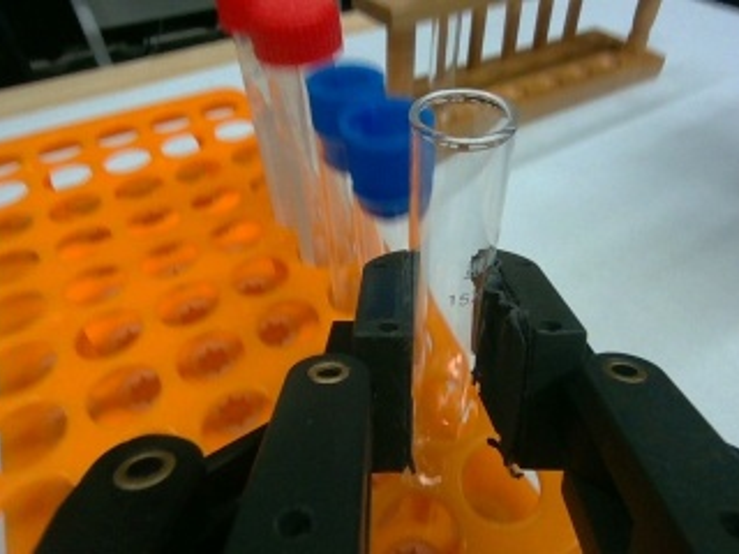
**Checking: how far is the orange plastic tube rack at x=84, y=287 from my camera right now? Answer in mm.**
160 millimetres

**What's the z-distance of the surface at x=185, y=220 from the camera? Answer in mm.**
179 millimetres

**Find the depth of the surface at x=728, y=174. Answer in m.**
0.271 metres

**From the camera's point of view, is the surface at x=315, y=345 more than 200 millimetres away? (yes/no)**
No

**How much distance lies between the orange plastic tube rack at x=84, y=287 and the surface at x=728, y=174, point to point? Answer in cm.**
31.8 centimetres

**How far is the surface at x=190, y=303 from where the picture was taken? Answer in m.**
0.154 metres

